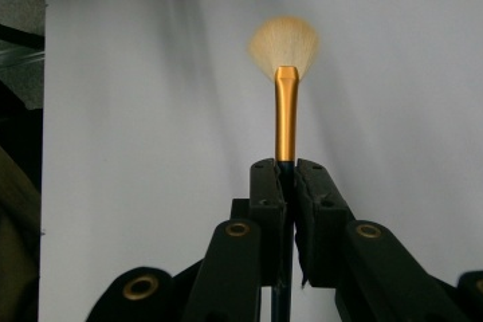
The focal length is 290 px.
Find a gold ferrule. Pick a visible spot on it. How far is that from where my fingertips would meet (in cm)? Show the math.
Where the fingertips would meet: at (279, 178), depth: about 11.2 cm
Gold ferrule: at (286, 78), depth: about 8.7 cm
Forward = object depth - fingertip depth = 8.7 - 11.2 = -2.5 cm
Right of the fingertips: about 0.0 cm
Down from the fingertips: about -3.1 cm
Total distance = sqrt(forward^2 + right^2 + down^2) = sqrt((-2.5)^2 + 0.0^2 + (-3.1)^2) = 4.0 cm
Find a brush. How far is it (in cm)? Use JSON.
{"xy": [282, 47], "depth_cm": 8.9}
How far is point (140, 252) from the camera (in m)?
0.171
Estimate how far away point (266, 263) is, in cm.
7.4
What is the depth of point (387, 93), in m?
0.190
